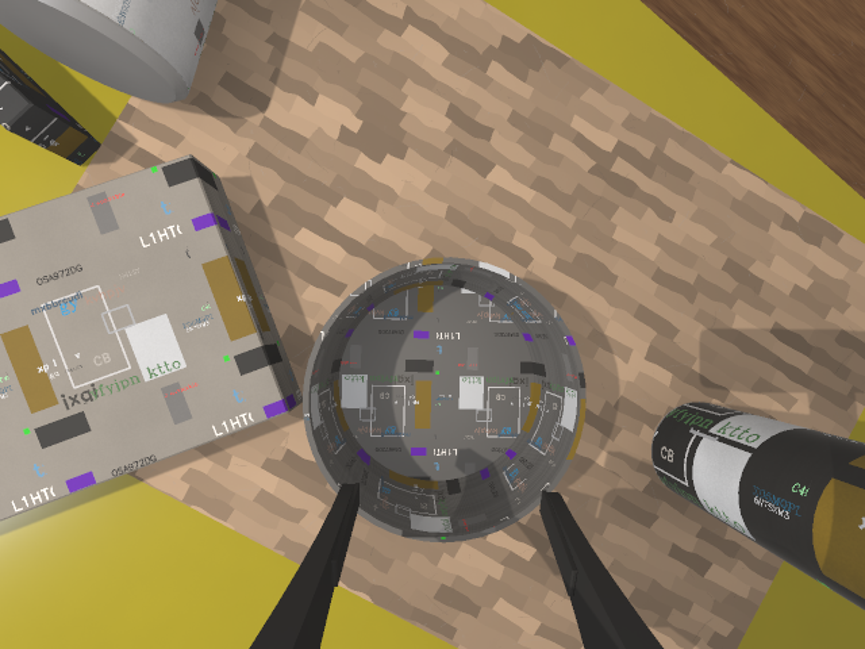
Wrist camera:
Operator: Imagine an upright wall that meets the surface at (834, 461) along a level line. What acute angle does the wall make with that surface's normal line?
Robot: About 90°
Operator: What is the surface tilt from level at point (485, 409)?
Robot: About 0°
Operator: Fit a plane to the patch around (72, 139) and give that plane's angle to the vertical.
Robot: About 0°
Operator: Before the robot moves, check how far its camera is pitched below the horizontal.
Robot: About 86°
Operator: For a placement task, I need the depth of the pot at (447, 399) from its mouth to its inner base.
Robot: About 49mm
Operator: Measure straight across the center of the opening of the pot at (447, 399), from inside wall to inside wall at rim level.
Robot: About 111mm
